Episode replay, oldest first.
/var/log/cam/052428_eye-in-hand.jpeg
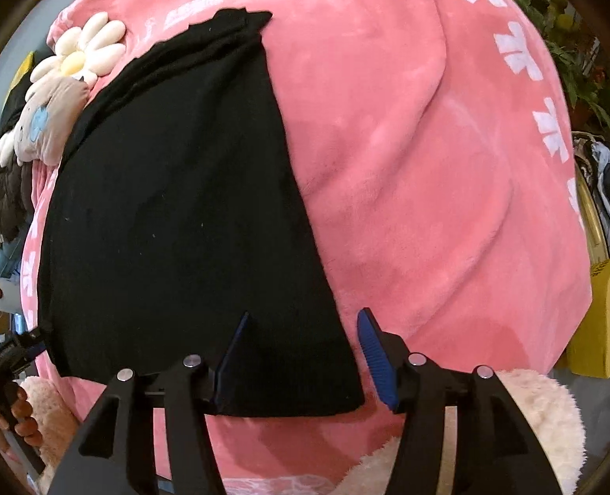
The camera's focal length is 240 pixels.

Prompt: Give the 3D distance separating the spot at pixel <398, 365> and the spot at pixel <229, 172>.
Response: I get 14.4cm.

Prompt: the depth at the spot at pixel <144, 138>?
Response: It's 16.8cm away.

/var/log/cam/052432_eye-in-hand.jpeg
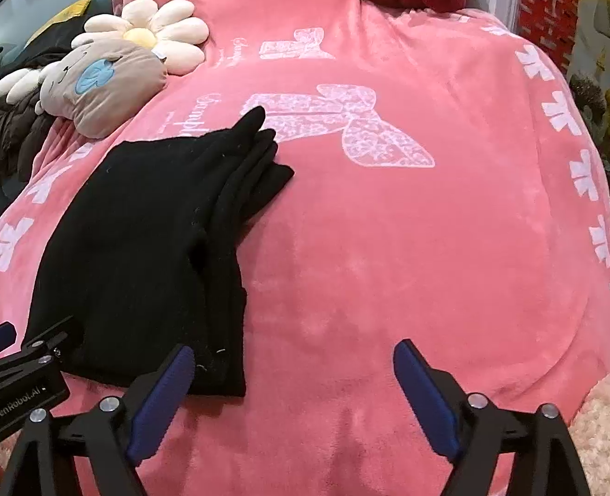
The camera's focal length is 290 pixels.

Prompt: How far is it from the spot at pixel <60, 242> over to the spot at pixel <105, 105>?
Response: The distance is about 50.9cm.

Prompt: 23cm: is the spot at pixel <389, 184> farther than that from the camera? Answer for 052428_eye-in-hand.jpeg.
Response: No.

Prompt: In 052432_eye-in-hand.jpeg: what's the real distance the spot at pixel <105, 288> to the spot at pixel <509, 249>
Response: approx 34.2cm

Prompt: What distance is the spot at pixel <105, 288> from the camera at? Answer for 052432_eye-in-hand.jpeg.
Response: 16.2cm, roughly.

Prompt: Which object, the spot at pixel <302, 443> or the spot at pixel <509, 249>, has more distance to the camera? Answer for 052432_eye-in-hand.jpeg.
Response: It would be the spot at pixel <509, 249>.

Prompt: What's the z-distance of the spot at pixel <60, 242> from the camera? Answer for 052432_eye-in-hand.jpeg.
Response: Close to 17.0cm.

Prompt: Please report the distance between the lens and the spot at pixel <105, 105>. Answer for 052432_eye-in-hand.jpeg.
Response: Roughly 47.0cm.

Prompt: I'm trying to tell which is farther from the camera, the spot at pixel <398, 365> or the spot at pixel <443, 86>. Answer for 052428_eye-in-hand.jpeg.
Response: Looks like the spot at pixel <443, 86>.

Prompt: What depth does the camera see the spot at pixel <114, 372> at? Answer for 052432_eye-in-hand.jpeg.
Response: 14.4cm from the camera.

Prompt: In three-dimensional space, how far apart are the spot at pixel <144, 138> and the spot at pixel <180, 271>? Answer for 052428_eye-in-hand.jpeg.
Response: I get 13.7cm.

